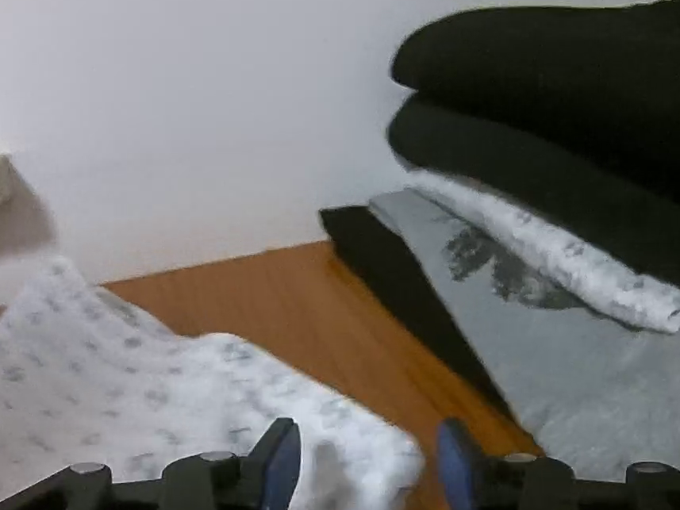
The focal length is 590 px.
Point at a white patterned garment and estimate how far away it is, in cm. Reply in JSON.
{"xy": [622, 294], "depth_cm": 25.3}
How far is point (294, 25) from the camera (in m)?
0.398
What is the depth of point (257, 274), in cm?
41.9
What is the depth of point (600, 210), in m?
0.267
